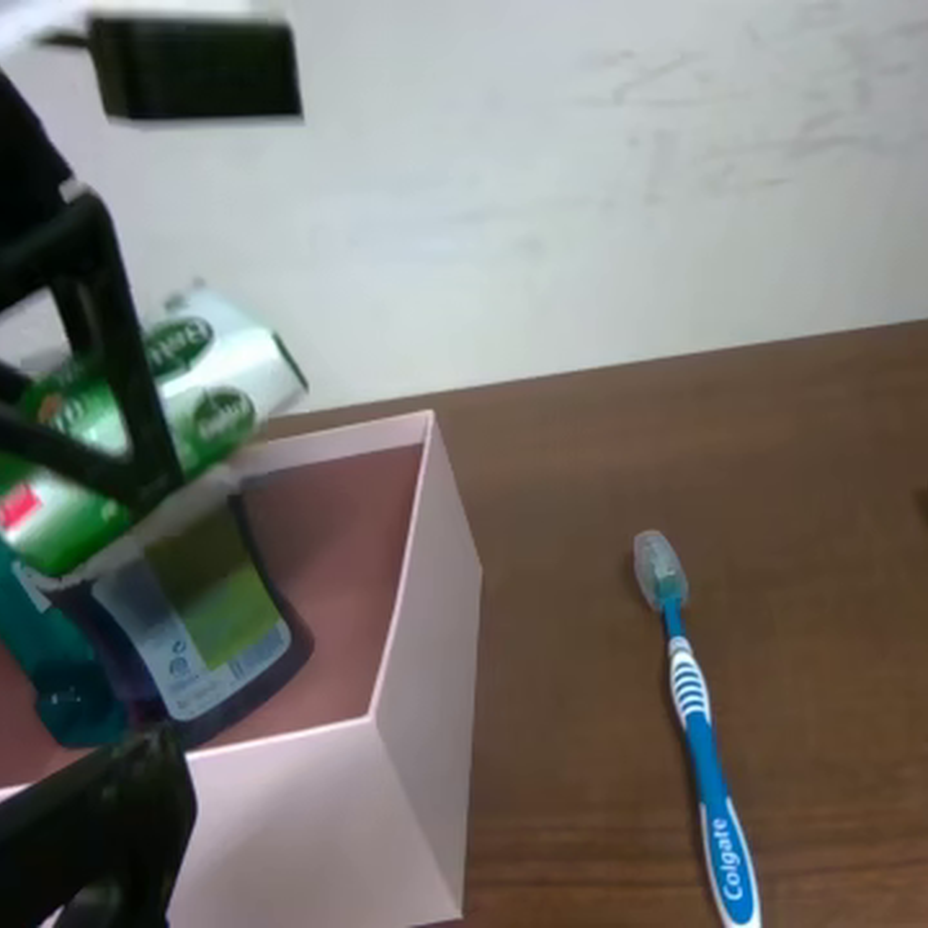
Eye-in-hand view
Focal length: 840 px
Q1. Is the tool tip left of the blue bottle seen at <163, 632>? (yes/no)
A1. no

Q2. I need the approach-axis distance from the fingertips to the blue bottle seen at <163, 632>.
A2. 19.7 centimetres

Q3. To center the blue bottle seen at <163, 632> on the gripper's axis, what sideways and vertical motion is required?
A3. left: 16.9 centimetres, then down: 12.6 centimetres

